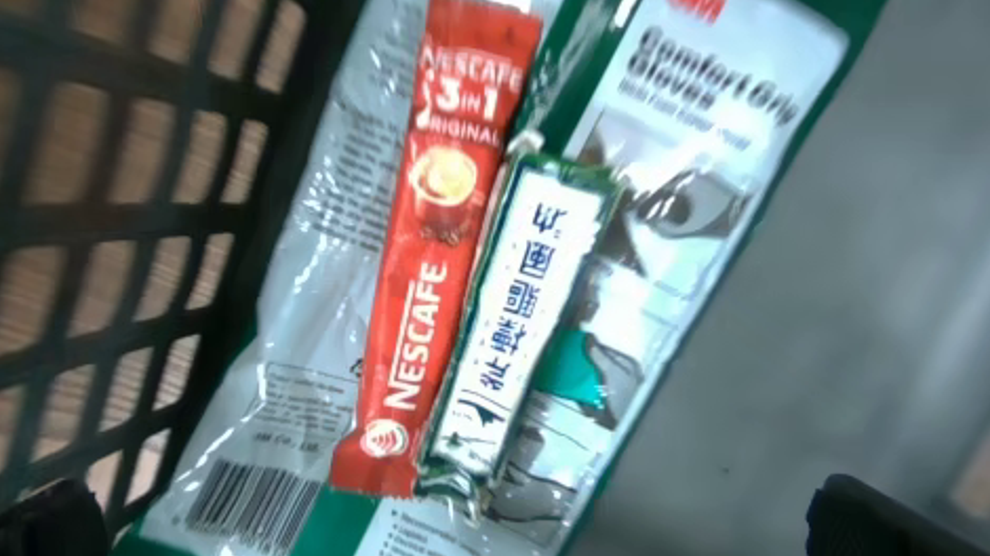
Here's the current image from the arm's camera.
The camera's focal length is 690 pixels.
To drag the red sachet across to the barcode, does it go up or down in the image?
Down
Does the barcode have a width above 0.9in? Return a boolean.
True
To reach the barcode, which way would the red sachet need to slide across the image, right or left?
Left
